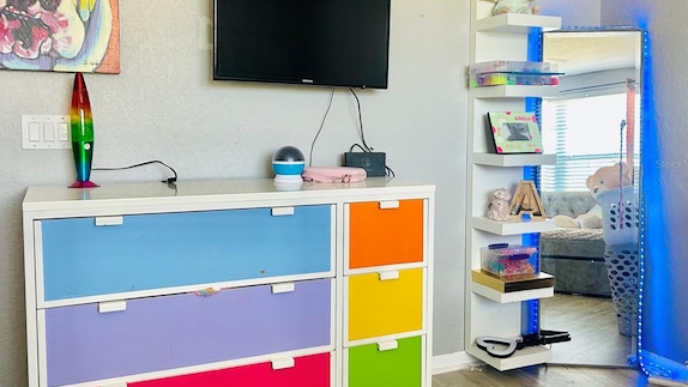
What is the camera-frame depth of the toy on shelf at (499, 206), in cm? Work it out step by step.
Edge pixels: (499, 188), (499, 220)
Physical size across the line of sight ~ 14.5 cm
Size in pixels = 220 - 188 = 32 px
Focal length ~ 570 px
Depth = focal length * physical size / size in pixels = 570 * 14.5 / 32 = 258.3 cm
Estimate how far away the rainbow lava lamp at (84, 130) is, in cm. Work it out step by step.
Edge pixels: (81, 72), (84, 188)
Physical size across the line of sight ~ 38.9 cm
Size in pixels = sqrt((84 - 81)**2 + (188 - 72)**2) = 116 px
Depth = focal length * physical size / size in pixels = 570 * 38.9 / 116 = 191.1 cm
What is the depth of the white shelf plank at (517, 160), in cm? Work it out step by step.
Edge pixels: (468, 159), (556, 160)
Physical size across the line of sight ~ 38.5 cm
Size in pixels = sqrt((556 - 468)**2 + (160 - 159)**2) = 88 px
Depth = focal length * physical size / size in pixels = 570 * 38.5 / 88 = 249.4 cm
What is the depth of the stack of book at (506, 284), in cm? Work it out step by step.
Edge pixels: (471, 280), (554, 283)
Physical size across the line of sight ~ 36.8 cm
Size in pixels = sqrt((554 - 471)**2 + (283 - 280)**2) = 83 px
Depth = focal length * physical size / size in pixels = 570 * 36.8 / 83 = 252.7 cm
